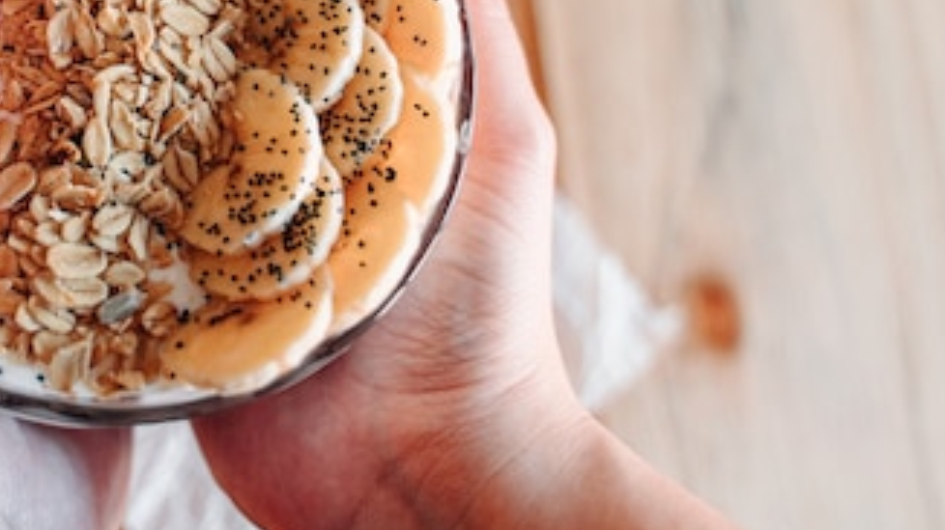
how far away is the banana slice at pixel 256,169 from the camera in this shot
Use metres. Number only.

0.493

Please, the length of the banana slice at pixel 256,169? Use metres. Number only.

0.034

